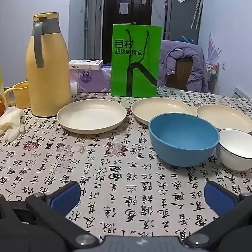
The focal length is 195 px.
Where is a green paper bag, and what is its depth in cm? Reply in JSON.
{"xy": [135, 60], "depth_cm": 65.0}
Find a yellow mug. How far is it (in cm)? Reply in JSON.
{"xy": [20, 94], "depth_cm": 55.9}
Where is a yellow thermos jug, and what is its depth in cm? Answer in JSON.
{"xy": [46, 66], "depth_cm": 46.3}
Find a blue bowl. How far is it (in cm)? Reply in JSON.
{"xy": [183, 139], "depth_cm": 44.5}
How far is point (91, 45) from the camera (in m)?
3.792
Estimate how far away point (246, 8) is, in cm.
130.8
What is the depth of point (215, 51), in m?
2.141
